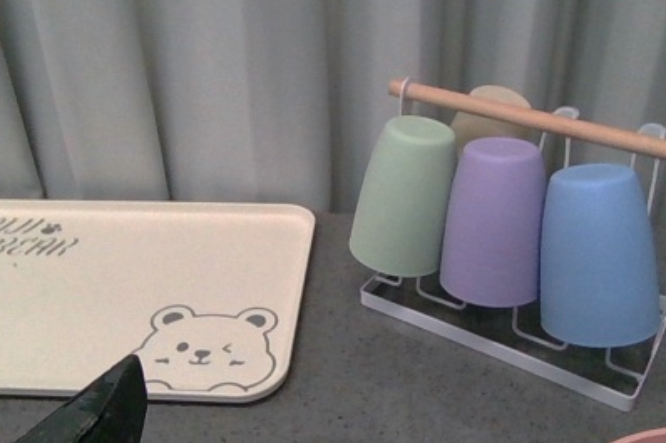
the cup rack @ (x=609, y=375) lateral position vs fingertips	right: 180 mm
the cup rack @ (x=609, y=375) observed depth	487 mm
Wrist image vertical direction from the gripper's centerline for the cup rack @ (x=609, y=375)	down
